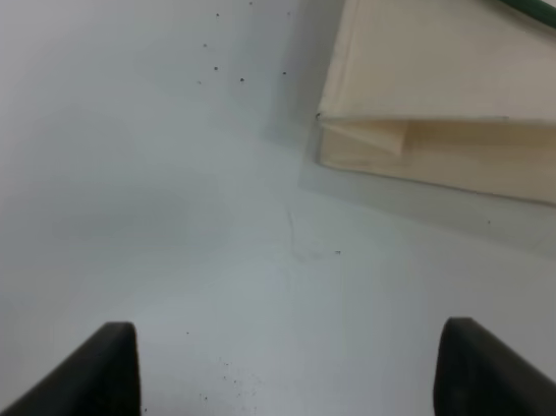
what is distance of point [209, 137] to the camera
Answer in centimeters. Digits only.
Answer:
43.2
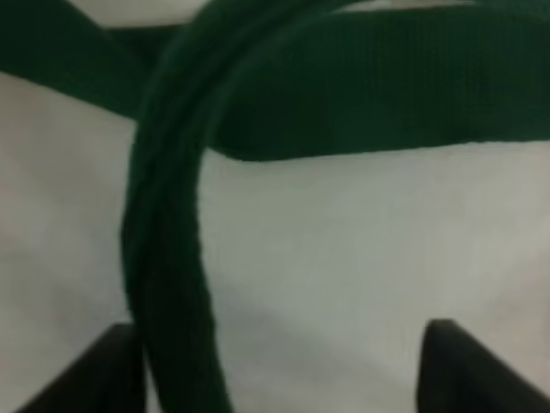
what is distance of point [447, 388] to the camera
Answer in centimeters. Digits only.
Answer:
10.7
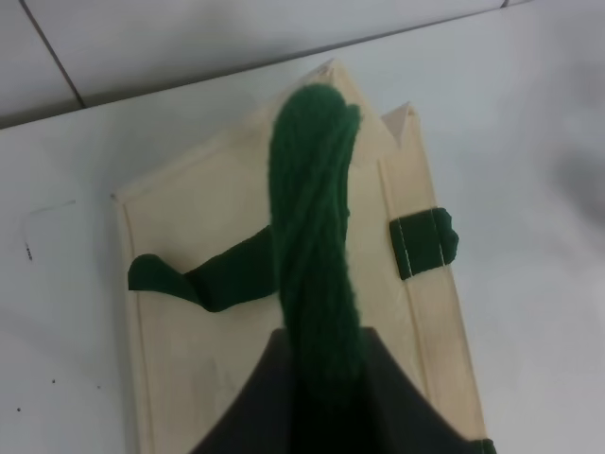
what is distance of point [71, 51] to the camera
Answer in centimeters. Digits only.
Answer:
46.1
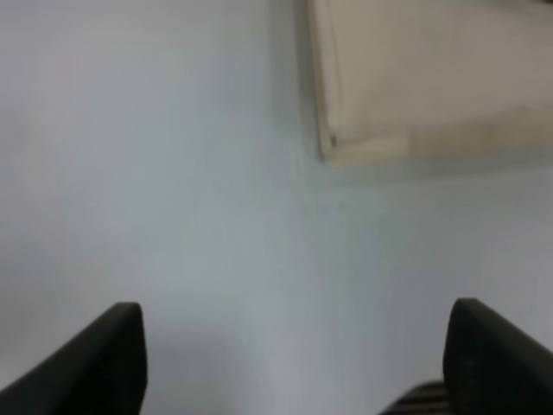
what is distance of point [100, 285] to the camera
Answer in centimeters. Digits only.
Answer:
35.4
